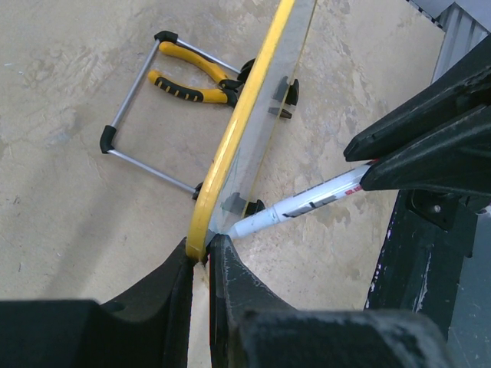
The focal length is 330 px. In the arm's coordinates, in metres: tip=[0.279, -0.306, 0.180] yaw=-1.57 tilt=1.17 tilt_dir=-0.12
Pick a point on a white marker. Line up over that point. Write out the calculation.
White marker: at (341, 187)
Where the gripper would land: (207, 240)
Offset right in the image: about 0.054 m
Offset up in the image: about 0.022 m
Image right, in the arm's axes = (cos(yaw), sin(yaw)) = (cos(-1.57), sin(-1.57)) = (0.001, -1.000)
Image up, in the arm's axes = (-sin(yaw), cos(yaw)) = (1.000, 0.001)
Move = offset right * image right + offset up * image up = 0.054 * (0.001, -1.000) + 0.022 * (1.000, 0.001) = (0.022, -0.054) m
Target = tip + move = (0.279, -0.306) + (0.022, -0.054) = (0.301, -0.360) m
Length of the move = sqrt(0.022^2 + (-0.054)^2) = 0.058 m
Lined up before moving (within 0.02 m)? 0.058 >= 0.02, so no
